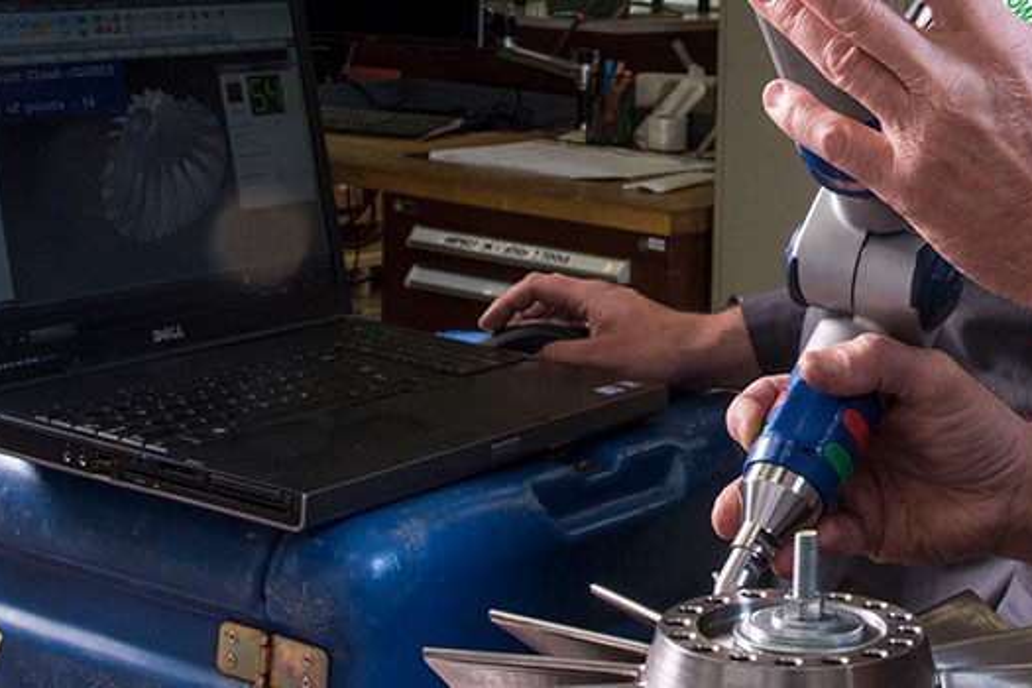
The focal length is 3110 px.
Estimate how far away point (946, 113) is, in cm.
160.0
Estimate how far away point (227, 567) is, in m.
1.800
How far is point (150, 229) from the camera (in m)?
2.078
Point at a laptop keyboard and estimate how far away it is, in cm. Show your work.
Position in the image: (270, 390)
Edges: (38, 417), (512, 356)
Size in the image = √((512 − 38)² + (417 − 356)²) = 478 px
Real size ≈ 30.0 cm
Distance from the camera = focal length × real size / size in the image = 3110 × 30.0 / 478 = 195.2 cm
